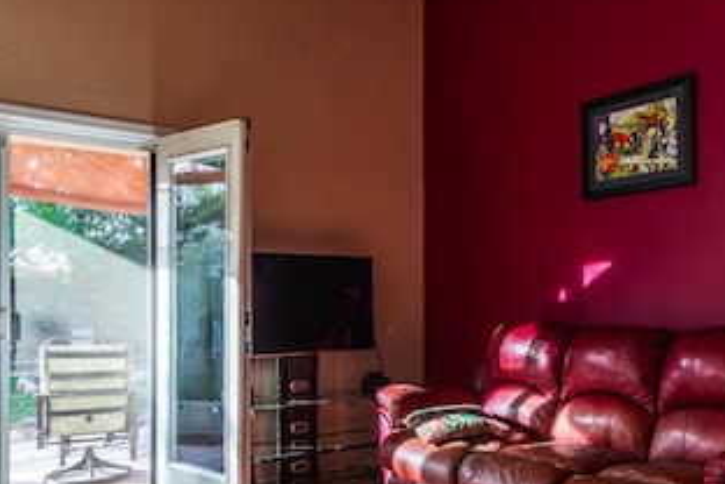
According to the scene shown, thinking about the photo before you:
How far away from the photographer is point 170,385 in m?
4.35

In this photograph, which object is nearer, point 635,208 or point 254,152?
point 635,208

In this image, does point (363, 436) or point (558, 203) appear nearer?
point (558, 203)

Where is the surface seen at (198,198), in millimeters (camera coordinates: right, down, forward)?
(-891, -228, 4297)

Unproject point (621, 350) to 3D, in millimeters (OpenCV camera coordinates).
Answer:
(1258, 523, 3375)

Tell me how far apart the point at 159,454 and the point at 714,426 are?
120 inches

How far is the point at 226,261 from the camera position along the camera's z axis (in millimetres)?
4018

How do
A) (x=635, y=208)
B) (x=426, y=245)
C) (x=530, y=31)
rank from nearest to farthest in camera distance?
(x=635, y=208)
(x=530, y=31)
(x=426, y=245)

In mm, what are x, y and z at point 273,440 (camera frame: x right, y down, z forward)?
(-536, 1240, 4570)

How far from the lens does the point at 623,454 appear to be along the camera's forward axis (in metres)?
3.16

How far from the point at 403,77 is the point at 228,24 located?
124cm

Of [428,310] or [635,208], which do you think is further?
[428,310]

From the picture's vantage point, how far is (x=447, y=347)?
196 inches

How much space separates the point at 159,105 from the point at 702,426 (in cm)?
341

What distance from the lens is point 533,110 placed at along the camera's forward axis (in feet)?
14.4

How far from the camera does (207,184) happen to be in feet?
13.9

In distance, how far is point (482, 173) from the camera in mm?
4764

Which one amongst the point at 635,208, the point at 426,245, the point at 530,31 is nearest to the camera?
the point at 635,208

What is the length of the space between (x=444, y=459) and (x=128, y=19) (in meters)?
3.00

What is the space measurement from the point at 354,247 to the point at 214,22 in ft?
5.30

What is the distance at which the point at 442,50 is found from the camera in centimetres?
517

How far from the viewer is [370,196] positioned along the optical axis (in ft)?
16.7

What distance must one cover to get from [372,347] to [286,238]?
35.0 inches
